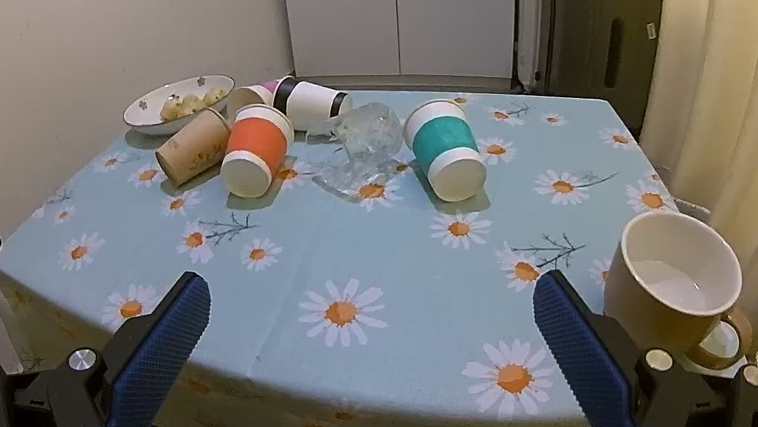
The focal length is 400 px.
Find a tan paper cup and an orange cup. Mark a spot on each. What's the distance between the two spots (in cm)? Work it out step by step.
Tan paper cup: pixel (195, 149), depth ≈ 44.1 cm
Orange cup: pixel (260, 134), depth ≈ 42.4 cm
Gap across the image ≈ 8.8 cm
Depth gap = 44.1 - 42.4 = 1.7 cm
Distance = √(gap across the image² + depth gap²) = √(8.8² + 1.7²) = 9.0 cm
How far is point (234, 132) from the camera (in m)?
0.42
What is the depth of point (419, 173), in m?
0.44
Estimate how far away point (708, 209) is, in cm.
85.2
